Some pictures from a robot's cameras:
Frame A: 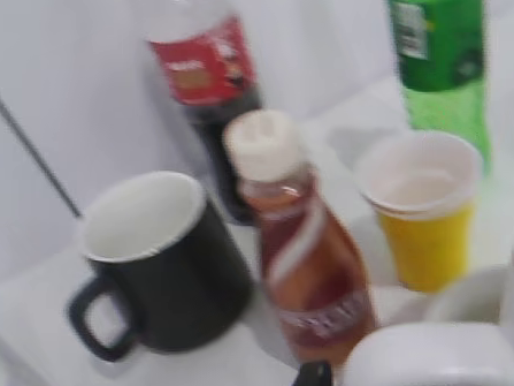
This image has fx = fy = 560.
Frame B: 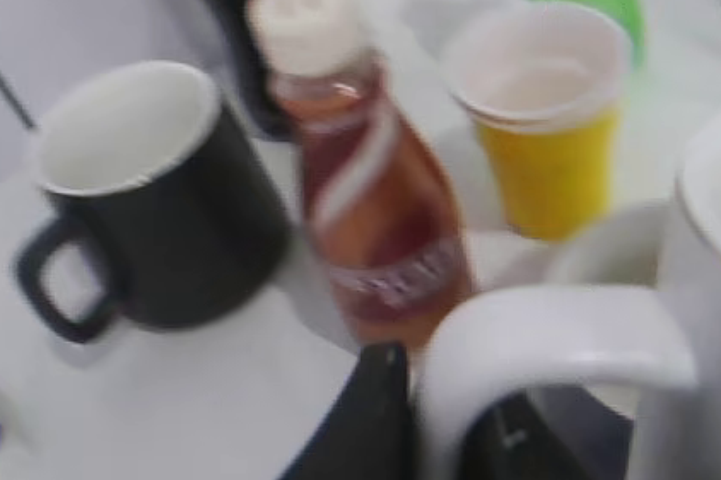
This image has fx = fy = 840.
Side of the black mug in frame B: left.
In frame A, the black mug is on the left.
